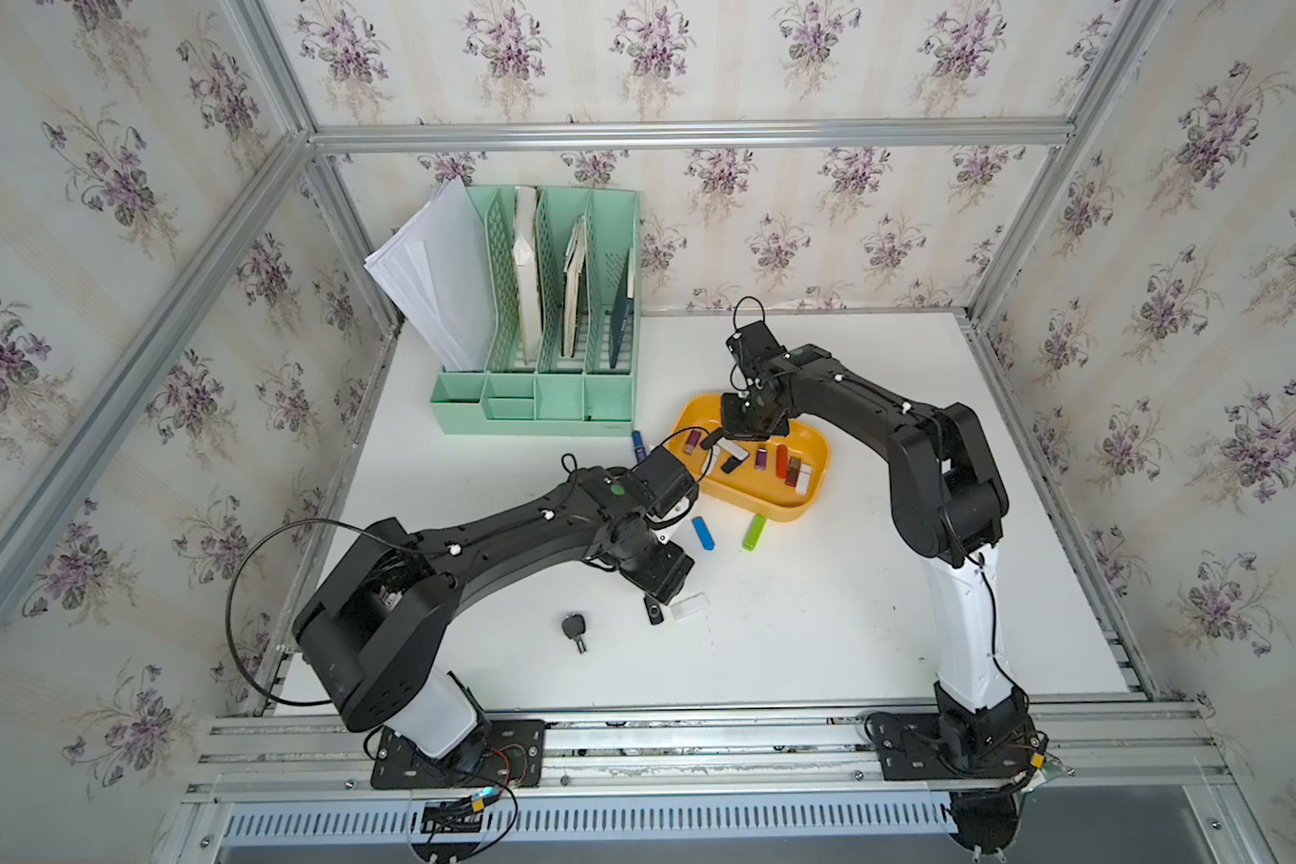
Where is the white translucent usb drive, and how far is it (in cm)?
(692, 603), 86.7 cm
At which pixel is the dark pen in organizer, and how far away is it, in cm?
(613, 354), 112.2 cm
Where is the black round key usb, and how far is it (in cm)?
(573, 626), 81.5 cm
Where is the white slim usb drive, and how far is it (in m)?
(739, 592), 0.882 m
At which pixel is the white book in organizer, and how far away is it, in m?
(530, 341), 1.075 m
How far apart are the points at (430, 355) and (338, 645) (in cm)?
62.2
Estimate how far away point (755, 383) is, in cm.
78.5
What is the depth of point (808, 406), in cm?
72.9
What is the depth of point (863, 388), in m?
0.67
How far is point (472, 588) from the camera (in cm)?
46.8
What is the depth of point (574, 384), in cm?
102.1
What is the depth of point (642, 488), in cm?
68.0
